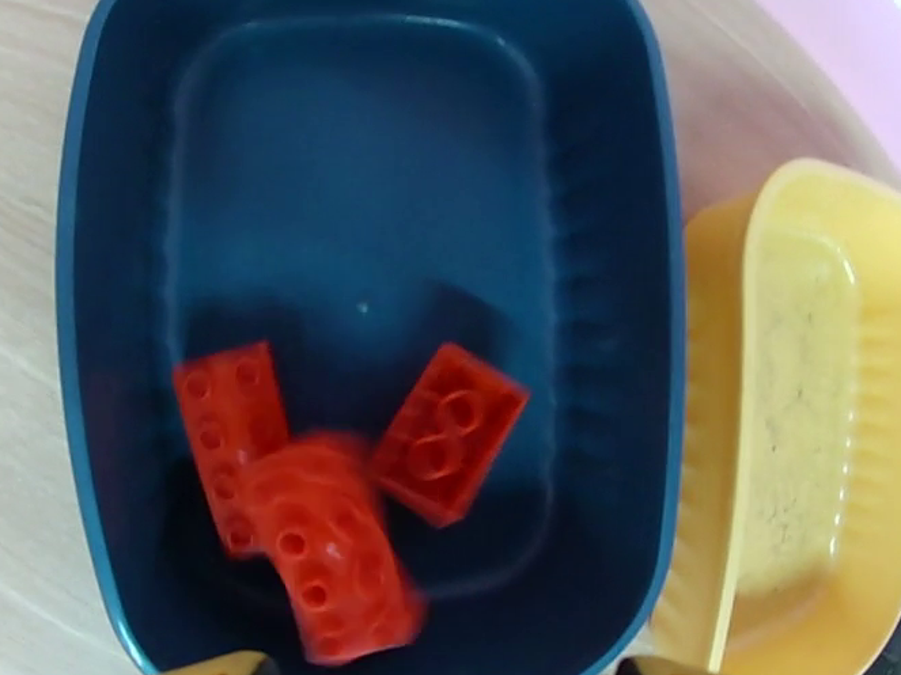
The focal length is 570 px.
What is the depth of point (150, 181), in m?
0.158
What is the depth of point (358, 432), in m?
0.195
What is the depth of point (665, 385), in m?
0.153
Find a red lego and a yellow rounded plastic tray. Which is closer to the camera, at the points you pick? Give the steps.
Red lego: at (435, 455), depth: about 17.9 cm
Yellow rounded plastic tray: at (817, 308), depth: about 23.9 cm
Compare the depths: 17.9 < 23.9
Answer: red lego
